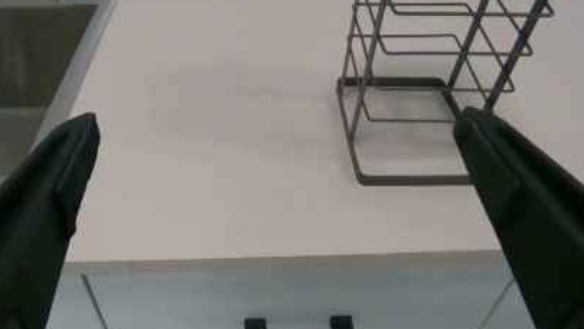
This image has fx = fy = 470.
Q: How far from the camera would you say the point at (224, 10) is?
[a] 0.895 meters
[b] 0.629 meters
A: [b]
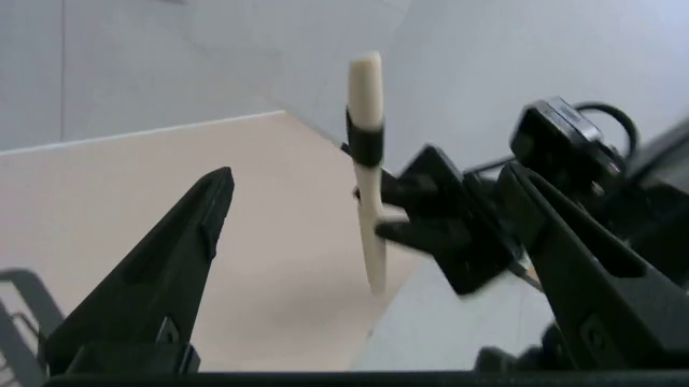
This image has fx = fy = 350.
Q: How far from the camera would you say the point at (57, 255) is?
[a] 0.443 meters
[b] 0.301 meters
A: [a]
